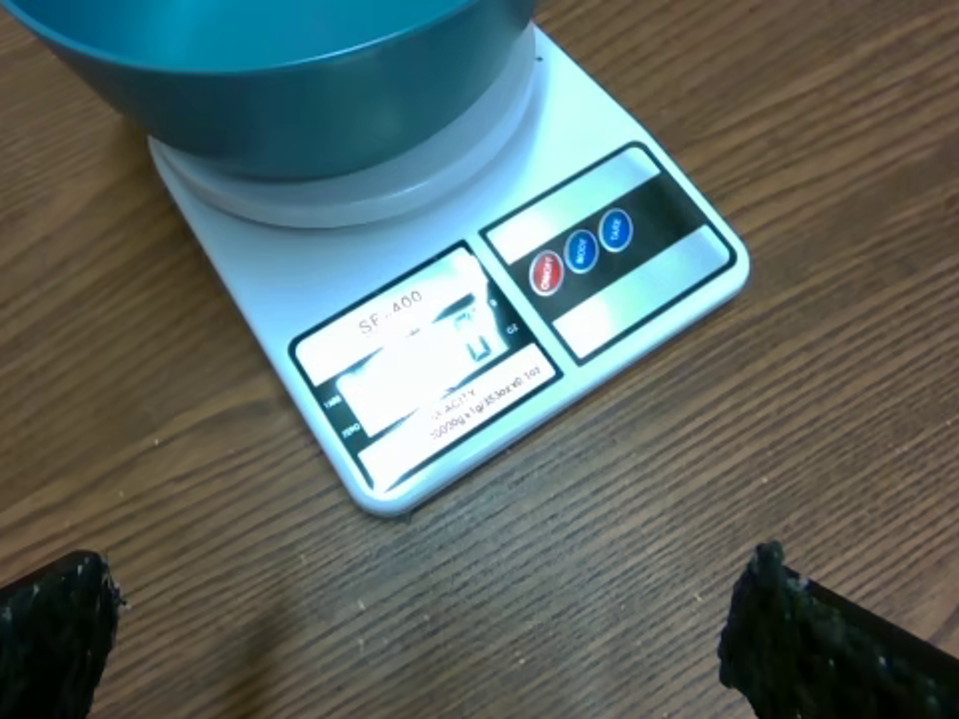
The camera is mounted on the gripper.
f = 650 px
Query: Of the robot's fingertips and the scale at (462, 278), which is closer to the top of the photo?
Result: the scale at (462, 278)
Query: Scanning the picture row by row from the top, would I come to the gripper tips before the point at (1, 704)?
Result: yes
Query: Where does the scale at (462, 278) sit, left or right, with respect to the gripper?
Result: right
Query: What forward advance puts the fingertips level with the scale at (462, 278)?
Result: 12.9 centimeters
